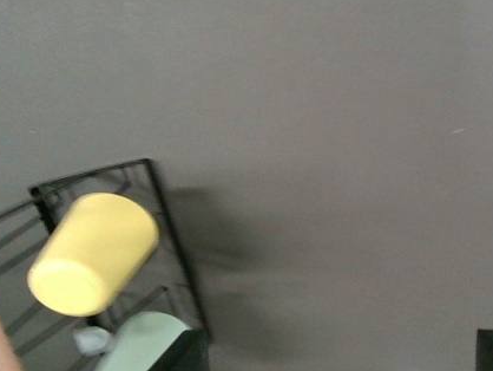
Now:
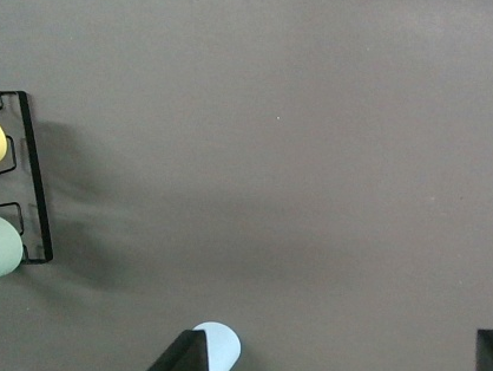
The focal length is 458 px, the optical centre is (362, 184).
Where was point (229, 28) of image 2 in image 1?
[383, 32]
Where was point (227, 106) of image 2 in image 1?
[391, 128]
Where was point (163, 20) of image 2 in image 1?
[299, 38]
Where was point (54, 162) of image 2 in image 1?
[195, 232]
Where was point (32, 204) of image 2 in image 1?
[180, 284]
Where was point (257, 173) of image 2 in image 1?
[438, 199]
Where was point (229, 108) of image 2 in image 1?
[394, 129]
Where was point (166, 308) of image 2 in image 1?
[348, 369]
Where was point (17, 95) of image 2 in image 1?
[141, 164]
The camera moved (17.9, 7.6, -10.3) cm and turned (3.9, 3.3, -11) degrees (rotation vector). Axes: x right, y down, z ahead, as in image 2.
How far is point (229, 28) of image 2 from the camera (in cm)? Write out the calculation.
Match in image 1: (383, 32)
Lens distortion: small
With the camera's turn undone = (383, 32) rotated by (-3.9, -3.3, 11) degrees = (382, 70)
Parallax in x = 382 - 229 = 153 px
Pixels from centre = 382 - 362 = 20 px
Depth = (focal length · move right - pixels from centre · move ahead) / parallax = (458 · 17.9 - 20 · (-10.3)) / 153 = (8198.2 - (-206)) / 153 = 8404.2 / 153 = 54.9 cm
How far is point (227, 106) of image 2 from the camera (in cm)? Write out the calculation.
Match in image 1: (391, 128)
Lens distortion: small
With the camera's turn undone = (391, 128) rotated by (-3.9, -3.3, 11) degrees = (372, 163)
Parallax in x = 372 - 227 = 145 px
Pixels from centre = 372 - 362 = 10 px
Depth = (focal length · move right - pixels from centre · move ahead) / parallax = (458 · 17.9 - 10 · (-10.3)) / 145 = (8198.2 - (-103)) / 145 = 8301.2 / 145 = 57.2 cm
